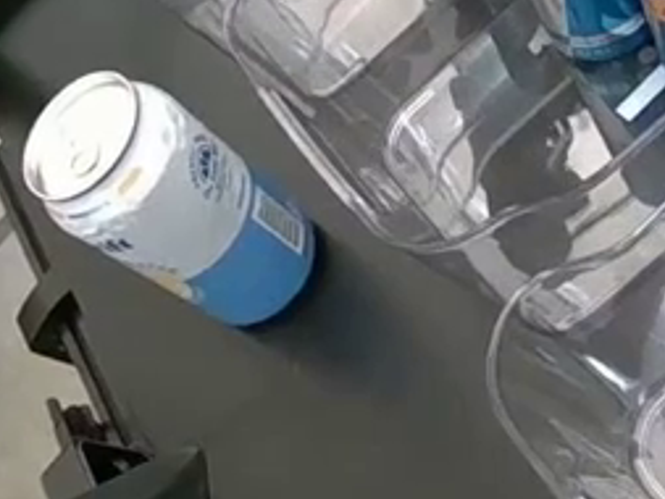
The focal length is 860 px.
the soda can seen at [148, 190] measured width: 6.1 centimeters.
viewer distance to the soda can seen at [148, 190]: 31.2 centimeters.
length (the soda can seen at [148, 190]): 12.7 centimeters.
